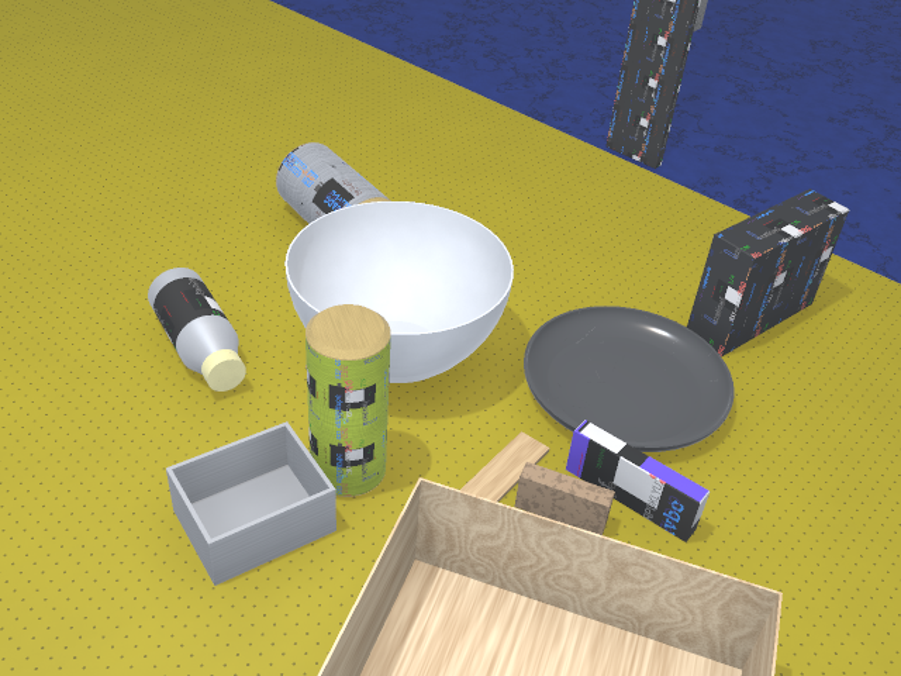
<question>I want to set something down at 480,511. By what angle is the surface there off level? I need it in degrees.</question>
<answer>90°</answer>
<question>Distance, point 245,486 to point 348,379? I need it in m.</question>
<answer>0.132 metres</answer>
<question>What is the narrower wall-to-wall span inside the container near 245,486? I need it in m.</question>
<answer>0.064 metres</answer>
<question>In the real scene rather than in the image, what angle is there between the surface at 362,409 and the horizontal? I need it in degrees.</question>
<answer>90°</answer>
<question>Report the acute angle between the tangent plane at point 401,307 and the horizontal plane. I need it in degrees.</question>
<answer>44°</answer>
